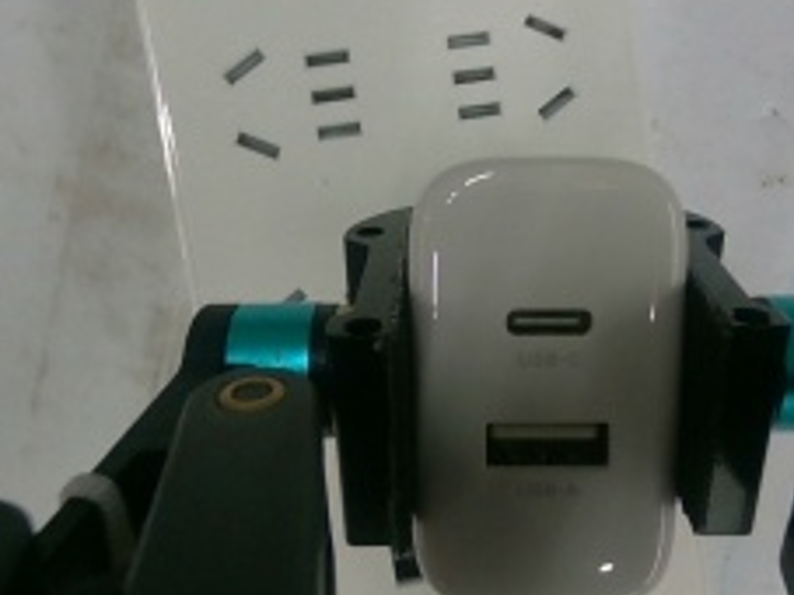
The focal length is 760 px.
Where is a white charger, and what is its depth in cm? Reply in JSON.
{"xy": [550, 236], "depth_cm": 9.3}
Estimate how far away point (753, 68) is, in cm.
17.4
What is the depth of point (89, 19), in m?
0.15
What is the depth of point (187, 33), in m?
0.13
